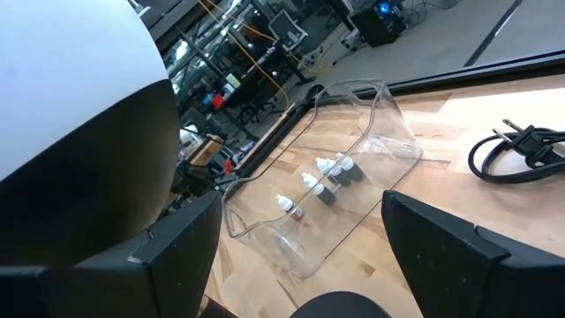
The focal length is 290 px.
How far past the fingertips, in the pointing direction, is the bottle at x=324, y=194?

27.9 centimetres

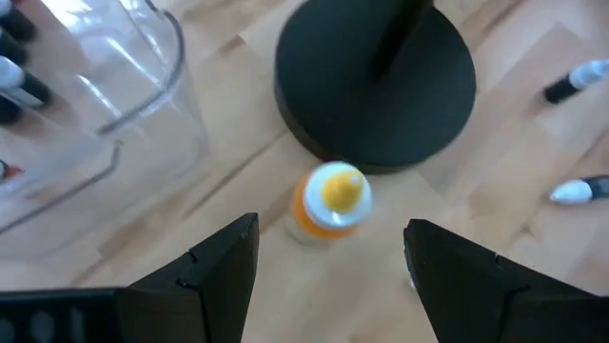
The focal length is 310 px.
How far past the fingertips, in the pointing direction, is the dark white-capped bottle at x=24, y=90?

10.3 centimetres

